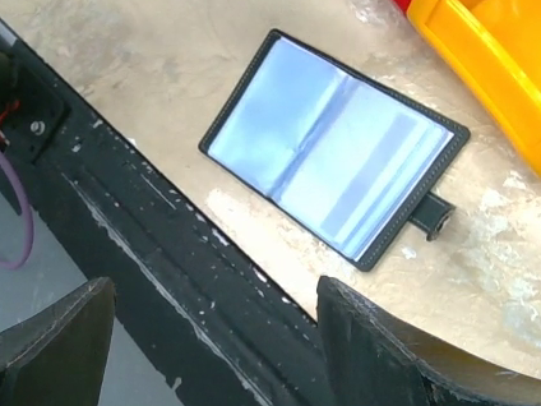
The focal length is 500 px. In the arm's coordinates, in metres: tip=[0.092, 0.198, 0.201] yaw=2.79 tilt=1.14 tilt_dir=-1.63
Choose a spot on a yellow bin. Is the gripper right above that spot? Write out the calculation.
Yellow bin: at (514, 0)
Spot straight below the gripper: (378, 303)
Gap right in the picture ≈ 0.089 m
Gap up in the picture ≈ 0.167 m
Picture right, in the arm's axes = (cos(yaw), sin(yaw)) = (cos(2.79), sin(2.79)) = (-0.939, 0.344)
Picture up, in the arm's axes = (-sin(yaw), cos(yaw)) = (-0.344, -0.939)
Move = gap right * picture right + gap up * picture up = 0.089 * (-0.939, 0.344) + 0.167 * (-0.344, -0.939) = (-0.141, -0.126) m
Goal = tip + move = (0.092, 0.198) + (-0.141, -0.126) = (-0.049, 0.072) m
Distance to move = sqrt((-0.141)^2 + (-0.126)^2) = 0.189 m
Lined up (within 0.02 m)? 0.189 >= 0.02, so no
